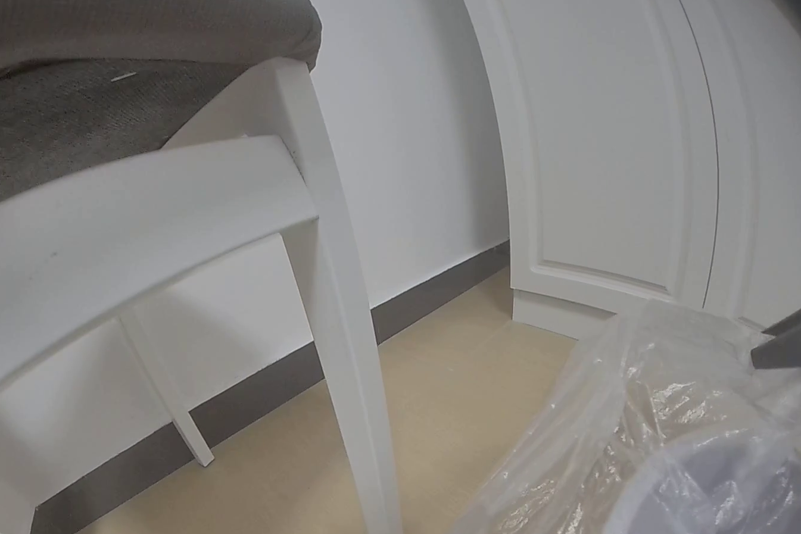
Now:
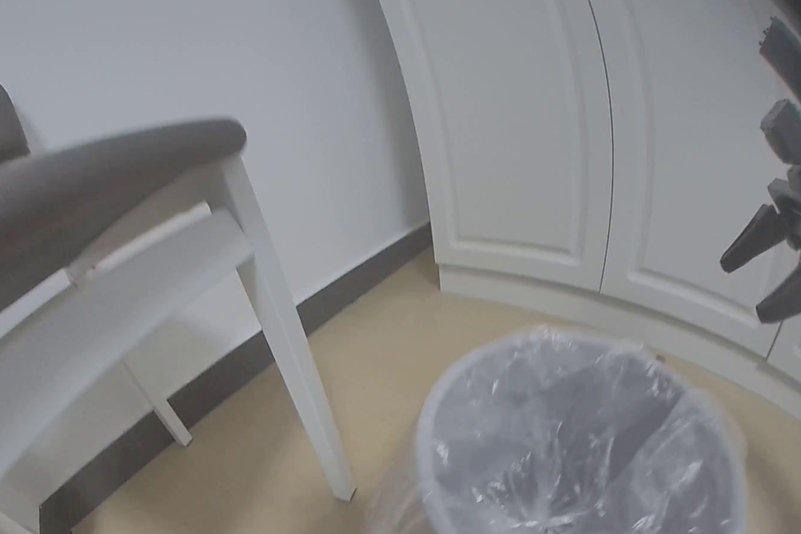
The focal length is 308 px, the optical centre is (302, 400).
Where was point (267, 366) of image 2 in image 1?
[313, 384]
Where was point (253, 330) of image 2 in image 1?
[302, 341]
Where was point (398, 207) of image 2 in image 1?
[469, 224]
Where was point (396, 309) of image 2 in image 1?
[462, 336]
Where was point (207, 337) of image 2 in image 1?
[245, 344]
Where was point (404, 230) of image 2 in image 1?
[476, 249]
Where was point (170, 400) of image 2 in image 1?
[192, 412]
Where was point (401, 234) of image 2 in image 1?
[473, 253]
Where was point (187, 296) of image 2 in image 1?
[183, 265]
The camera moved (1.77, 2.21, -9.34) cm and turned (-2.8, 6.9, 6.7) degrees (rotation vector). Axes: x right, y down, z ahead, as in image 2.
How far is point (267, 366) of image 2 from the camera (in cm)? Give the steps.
Same point in image 1: (313, 384)
Lens distortion: small
With the camera's turn undone = (313, 384) rotated by (2.8, -6.9, -6.7) degrees = (273, 370)
Parallax in x = 273 - 267 = 6 px, too small to triangulate
Depth by eye ≈ 75.0 cm
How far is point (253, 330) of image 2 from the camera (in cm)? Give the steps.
Same point in image 1: (302, 341)
Lens distortion: small
With the camera's turn undone = (302, 341) rotated by (2.8, -6.9, -6.7) degrees = (257, 327)
Parallax in x = 257 - 253 = 4 px, too small to triangulate
Depth by eye ≈ 70.0 cm
